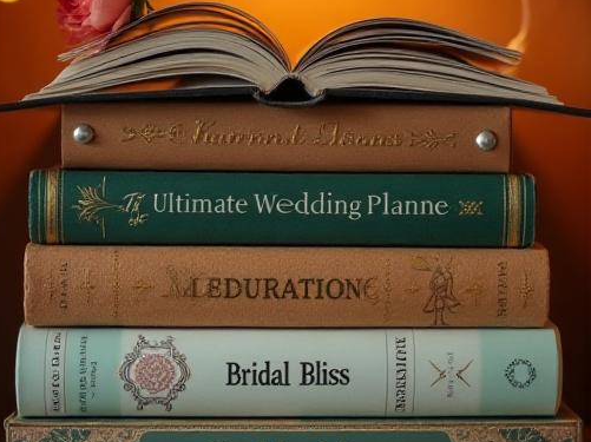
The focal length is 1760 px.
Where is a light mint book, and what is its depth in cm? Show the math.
Position in the image: (289, 373)
Edges: (15, 377), (558, 373)
Size in pixels = sqrt((558 - 15)**2 + (377 - 373)**2) = 543 px
Actual size ~ 23.2 cm
Depth = focal length * actual size / size in pixels = 1760 * 23.2 / 543 = 75.2 cm
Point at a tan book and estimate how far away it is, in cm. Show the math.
Position in the image: (283, 287)
Edges: (25, 287), (545, 290)
Size in pixels = sqrt((545 - 25)**2 + (290 - 287)**2) = 520 px
Actual size ~ 22.2 cm
Depth = focal length * actual size / size in pixels = 1760 * 22.2 / 520 = 75.1 cm
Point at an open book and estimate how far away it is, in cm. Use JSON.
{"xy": [276, 78], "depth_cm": 75.7}
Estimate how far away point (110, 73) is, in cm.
76.1
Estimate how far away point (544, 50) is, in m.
0.892
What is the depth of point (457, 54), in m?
0.785
